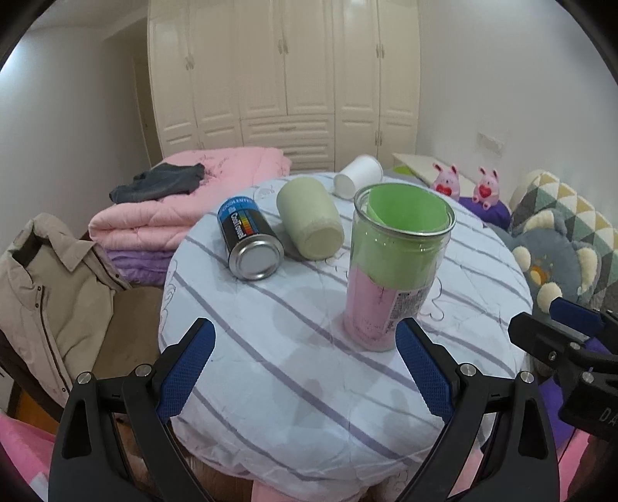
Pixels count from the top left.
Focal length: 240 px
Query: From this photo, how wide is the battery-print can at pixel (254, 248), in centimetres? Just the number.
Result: 5.4
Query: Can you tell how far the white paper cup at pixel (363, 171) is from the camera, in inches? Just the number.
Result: 16.5
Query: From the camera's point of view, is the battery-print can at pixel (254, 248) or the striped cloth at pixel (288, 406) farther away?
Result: battery-print can
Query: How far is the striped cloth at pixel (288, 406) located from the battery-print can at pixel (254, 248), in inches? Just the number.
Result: 6.2
